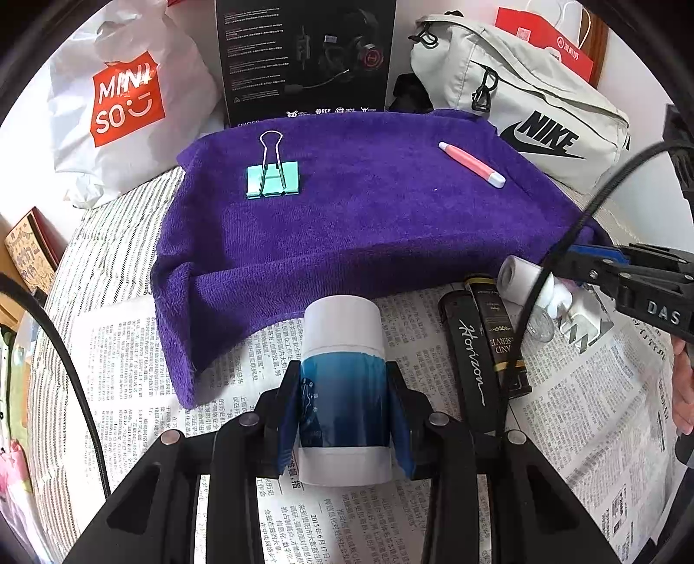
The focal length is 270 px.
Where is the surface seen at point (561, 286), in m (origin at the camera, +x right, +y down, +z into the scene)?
(0.146, -0.010, 0.134)

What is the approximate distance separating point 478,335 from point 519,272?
4.9 cm

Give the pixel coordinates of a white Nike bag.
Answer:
[533, 105]

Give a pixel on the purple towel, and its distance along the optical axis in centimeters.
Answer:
(368, 218), 18.1 centimeters

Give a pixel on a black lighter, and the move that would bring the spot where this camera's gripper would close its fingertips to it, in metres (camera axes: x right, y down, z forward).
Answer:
(470,360), offset (0.064, -0.006, -0.011)

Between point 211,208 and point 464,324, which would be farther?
point 211,208

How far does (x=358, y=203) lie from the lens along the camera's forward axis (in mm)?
189

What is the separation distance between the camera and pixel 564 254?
12.7 cm

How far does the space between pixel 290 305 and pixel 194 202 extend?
4.24 inches

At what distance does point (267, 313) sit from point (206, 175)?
142mm

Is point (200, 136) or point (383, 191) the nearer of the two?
point (383, 191)

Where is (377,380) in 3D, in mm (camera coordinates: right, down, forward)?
(13, 29, 96)

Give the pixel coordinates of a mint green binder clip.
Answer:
(271, 178)

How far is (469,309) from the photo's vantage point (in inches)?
5.33

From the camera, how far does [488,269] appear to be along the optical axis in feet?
0.486

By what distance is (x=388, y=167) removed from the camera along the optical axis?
22.3cm

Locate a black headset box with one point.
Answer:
(302, 60)

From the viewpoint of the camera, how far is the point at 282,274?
0.377ft

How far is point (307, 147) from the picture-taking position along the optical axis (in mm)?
235

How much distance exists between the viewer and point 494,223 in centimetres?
18.8

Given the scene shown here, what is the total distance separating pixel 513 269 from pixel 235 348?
6.49 inches

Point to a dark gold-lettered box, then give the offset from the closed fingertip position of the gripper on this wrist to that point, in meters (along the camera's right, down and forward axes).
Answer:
(499, 335), offset (0.087, -0.016, -0.003)
